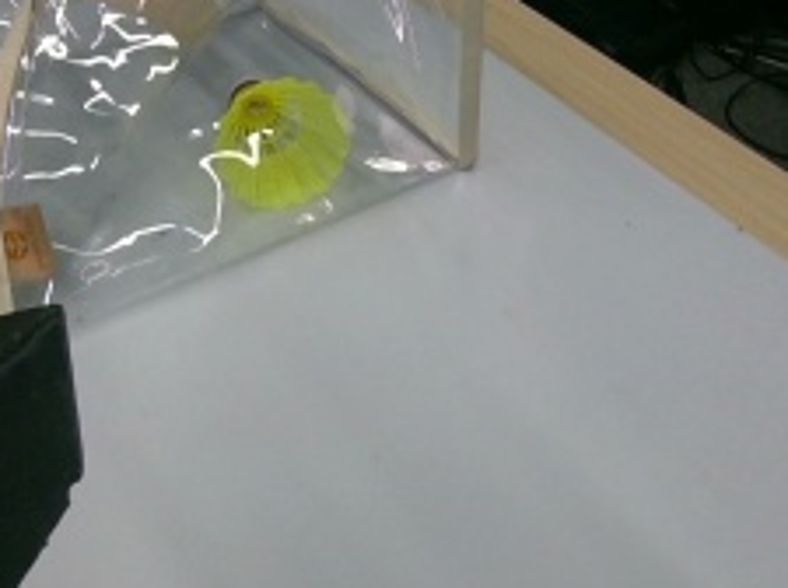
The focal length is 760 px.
The shuttlecock at [285, 141] has a width of 6.6 centimetres.
The bag at [113, 43] lies at a distance from the shuttlecock at [285, 141] of about 9.1 centimetres.
